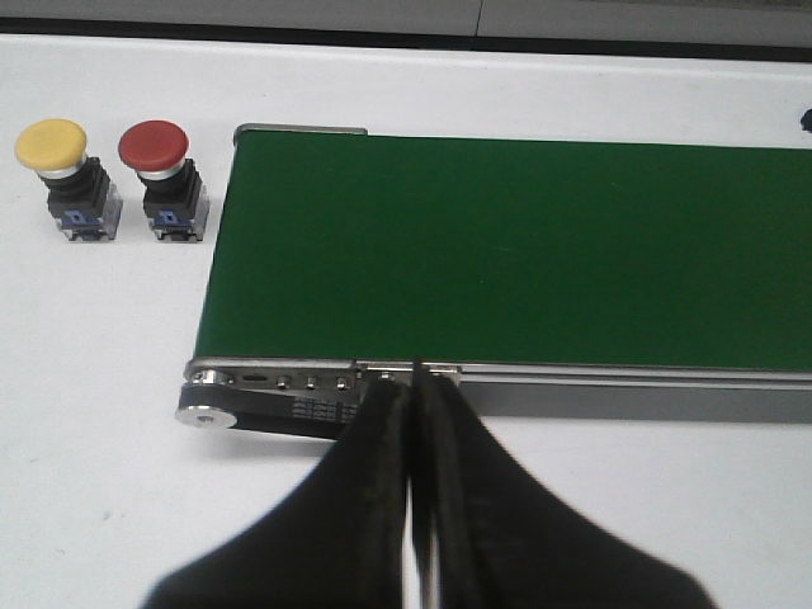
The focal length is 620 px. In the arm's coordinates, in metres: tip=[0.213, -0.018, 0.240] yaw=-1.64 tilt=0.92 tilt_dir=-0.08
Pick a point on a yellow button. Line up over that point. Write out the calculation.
Yellow button: at (52, 145)
Going straight down, the gripper lands at: (379, 594)
Gap right in the picture ≈ -0.195 m
Gap up in the picture ≈ 0.217 m
Picture right, in the arm's axes = (cos(yaw), sin(yaw)) = (cos(-1.64), sin(-1.64)) = (-0.069, -0.998)
Picture up, in the arm's axes = (-sin(yaw), cos(yaw)) = (0.998, -0.069)
Move = gap right × picture right + gap up × picture up = -0.195 × (-0.069, -0.998) + 0.217 × (0.998, -0.069) = (0.230, 0.180) m
New position = tip + move = (0.213, -0.018) + (0.230, 0.180) = (0.443, 0.162) m
Length of the move = √(0.230² + 0.180²) = 0.292 m
Lined up to begin with (within 0.02 m)? 0.292 ≥ 0.02, so no
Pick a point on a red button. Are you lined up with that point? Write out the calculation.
Red button: at (154, 145)
Going straight down, the gripper lands at: (379, 594)
Gap right in the picture ≈ -0.140 m
Gap up in the picture ≈ 0.221 m
Picture right, in the arm's axes = (cos(yaw), sin(yaw)) = (cos(-1.64), sin(-1.64)) = (-0.069, -0.998)
Picture up, in the arm's axes = (-sin(yaw), cos(yaw)) = (0.998, -0.069)
Move = gap right × picture right + gap up × picture up = -0.140 × (-0.069, -0.998) + 0.221 × (0.998, -0.069) = (0.230, 0.124) m
New position = tip + move = (0.213, -0.018) + (0.230, 0.124) = (0.443, 0.106) m
Length of the move = √(0.230² + 0.124²) = 0.261 m
Lined up (within 0.02 m)? 0.261 ≥ 0.02, so no
